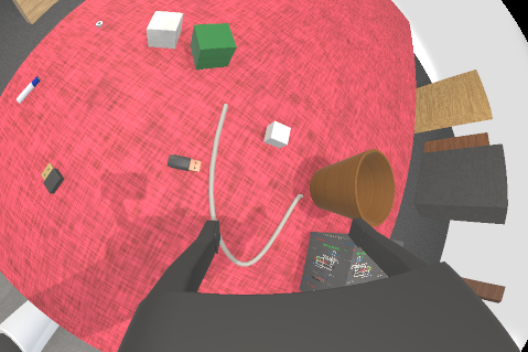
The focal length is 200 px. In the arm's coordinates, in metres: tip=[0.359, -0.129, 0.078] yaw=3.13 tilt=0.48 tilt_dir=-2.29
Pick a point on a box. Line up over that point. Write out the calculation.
Box: at (337, 263)
Spot straight below the gripper: (242, 213)
Error right in the picture ≈ 0.097 m
Error up in the picture ≈ -0.057 m
Picture right, in the arm's axes = (cos(yaw), sin(yaw)) = (cos(3.13), sin(3.13)) = (-1.000, 0.012)
Picture up, in the arm's axes = (-sin(yaw), cos(yaw)) = (-0.012, -1.000)
Move = error right × picture right + error up × picture up = 0.097 × (-1.000, 0.012) + (-0.057) × (-0.012, -1.000) = (-0.096, 0.058) m
New position = tip + move = (0.359, -0.129) + (-0.096, 0.058) = (0.263, -0.071) m
Length of the move = √((-0.096)² + 0.058²) = 0.112 m
Lined up before the move (within 0.02 m)? 0.112 ≥ 0.02, so no
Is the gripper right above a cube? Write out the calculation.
Cube: at (277, 135)
Spot straight below the gripper: (242, 213)
Error right in the picture ≈ 0.035 m
Error up in the picture ≈ 0.090 m
Picture right, in the arm's axes = (cos(yaw), sin(yaw)) = (cos(3.13), sin(3.13)) = (-1.000, 0.012)
Picture up, in the arm's axes = (-sin(yaw), cos(yaw)) = (-0.012, -1.000)
Move = error right × picture right + error up × picture up = 0.035 × (-1.000, 0.012) + 0.090 × (-0.012, -1.000) = (-0.036, -0.090) m
New position = tip + move = (0.359, -0.129) + (-0.036, -0.090) = (0.323, -0.219) m
Length of the move = √((-0.036)² + (-0.090)²) = 0.097 m
Lined up (within 0.02 m)? 0.097 ≥ 0.02, so no
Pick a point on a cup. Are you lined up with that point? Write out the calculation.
Cup: at (342, 188)
Spot straight below the gripper: (242, 213)
Error right in the picture ≈ 0.087 m
Error up in the picture ≈ 0.030 m
Picture right, in the arm's axes = (cos(yaw), sin(yaw)) = (cos(3.13), sin(3.13)) = (-1.000, 0.012)
Picture up, in the arm's axes = (-sin(yaw), cos(yaw)) = (-0.012, -1.000)
Move = error right × picture right + error up × picture up = 0.087 × (-1.000, 0.012) + 0.030 × (-0.012, -1.000) = (-0.087, -0.029) m
New position = tip + move = (0.359, -0.129) + (-0.087, -0.029) = (0.272, -0.158) m
Length of the move = √((-0.087)² + (-0.029)²) = 0.092 m
Lined up (within 0.02 m)? 0.092 ≥ 0.02, so no
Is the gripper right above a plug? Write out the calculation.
Plug: at (183, 163)
Spot straight below the gripper: (242, 213)
Error right in the picture ≈ -0.068 m
Error up in the picture ≈ 0.054 m
Picture right, in the arm's axes = (cos(yaw), sin(yaw)) = (cos(3.13), sin(3.13)) = (-1.000, 0.012)
Picture up, in the arm's axes = (-sin(yaw), cos(yaw)) = (-0.012, -1.000)
Move = error right × picture right + error up × picture up = -0.068 × (-1.000, 0.012) + 0.054 × (-0.012, -1.000) = (0.067, -0.055) m
New position = tip + move = (0.359, -0.129) + (0.067, -0.055) = (0.426, -0.184) m
Length of the move = √(0.067² + (-0.055)²) = 0.087 m
Lined up (within 0.02 m)? 0.087 ≥ 0.02, so no
